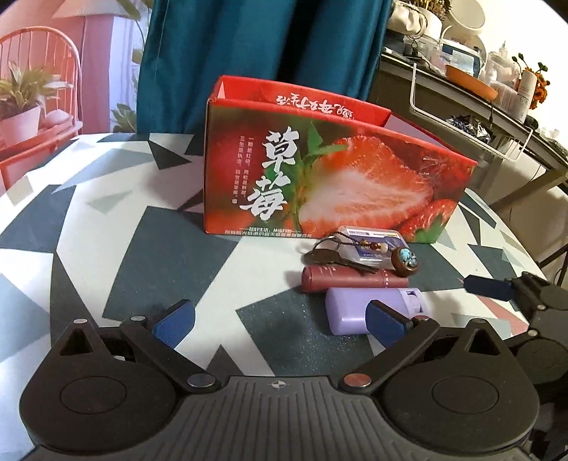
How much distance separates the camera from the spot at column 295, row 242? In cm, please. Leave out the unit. 26.5
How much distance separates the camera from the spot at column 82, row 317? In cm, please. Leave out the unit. 15.0
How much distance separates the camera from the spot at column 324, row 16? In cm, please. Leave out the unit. 34.4
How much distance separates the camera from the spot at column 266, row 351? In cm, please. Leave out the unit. 16.9
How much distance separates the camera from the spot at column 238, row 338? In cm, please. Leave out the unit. 17.3
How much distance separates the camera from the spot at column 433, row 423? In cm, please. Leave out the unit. 3.9
